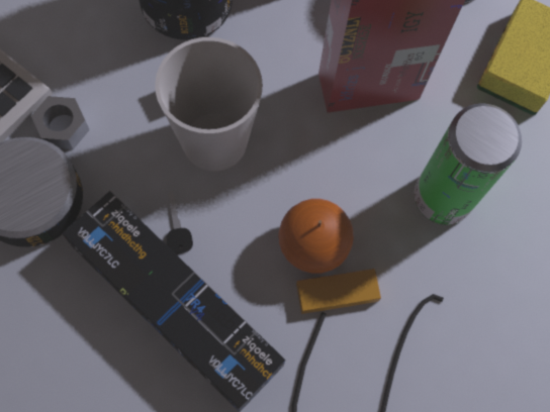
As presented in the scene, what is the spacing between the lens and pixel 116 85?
0.708 meters

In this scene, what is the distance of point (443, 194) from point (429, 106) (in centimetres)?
12.6

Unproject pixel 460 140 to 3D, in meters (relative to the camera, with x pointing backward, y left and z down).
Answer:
(-0.555, -0.131, -0.046)

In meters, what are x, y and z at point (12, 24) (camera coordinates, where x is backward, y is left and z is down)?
(-0.723, 0.233, -0.161)

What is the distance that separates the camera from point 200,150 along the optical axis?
0.628m

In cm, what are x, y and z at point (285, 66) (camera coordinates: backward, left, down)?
(-72.0, -1.0, -12.6)

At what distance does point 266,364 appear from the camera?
595 mm

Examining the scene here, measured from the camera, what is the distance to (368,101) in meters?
0.698

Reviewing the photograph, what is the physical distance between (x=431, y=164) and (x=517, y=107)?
149 millimetres

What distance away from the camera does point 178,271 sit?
0.616 metres

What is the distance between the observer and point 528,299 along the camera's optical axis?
2.157 ft

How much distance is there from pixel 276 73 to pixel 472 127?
0.220 m

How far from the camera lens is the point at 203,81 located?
651 mm

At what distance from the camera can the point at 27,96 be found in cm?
68.6

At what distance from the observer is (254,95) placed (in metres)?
0.618

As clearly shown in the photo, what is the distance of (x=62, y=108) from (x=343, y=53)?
24.7 cm
